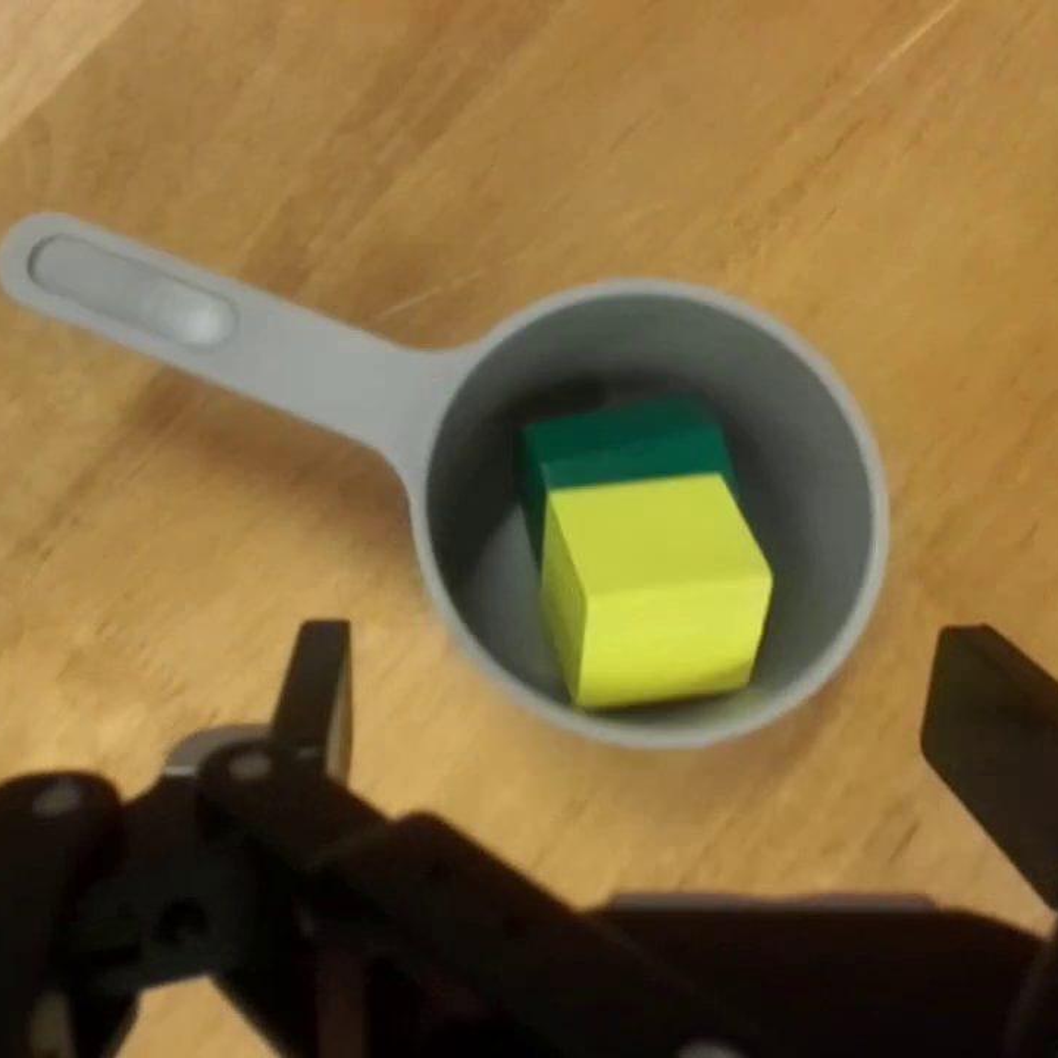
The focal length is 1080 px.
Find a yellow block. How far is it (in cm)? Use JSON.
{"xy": [657, 570], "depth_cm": 18.9}
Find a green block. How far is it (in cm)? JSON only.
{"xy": [650, 438], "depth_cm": 21.5}
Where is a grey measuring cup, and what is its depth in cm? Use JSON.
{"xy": [617, 340], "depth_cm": 21.1}
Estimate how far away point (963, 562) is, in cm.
25.5
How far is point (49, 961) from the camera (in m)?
0.09
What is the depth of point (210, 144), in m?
0.26
